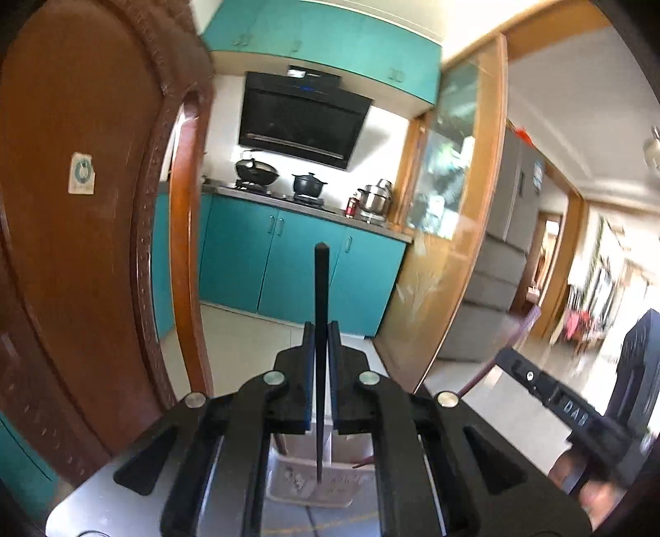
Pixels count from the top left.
whether the spot at pixel <405, 325> is farther from the viewer than the spot at pixel <284, 459>
Reply YES or NO.
YES
Who's farther from the camera here, the spot at pixel <231, 367> or the spot at pixel <321, 204>? Tell me briefly.
The farther one is the spot at pixel <321, 204>.
What's the z-distance of the spot at pixel <340, 442> from the camera? Tell me briefly.
The camera is 11.5 inches from the spot at pixel <340, 442>.
Length of the straight line joining the spot at pixel <284, 459> and the spot at pixel <392, 161>? Tell me briefly.
That's roughly 85.5 inches.
Please report the distance between the lens and the spot at pixel <453, 215>. Tell me briefly.
46.1 inches or so.
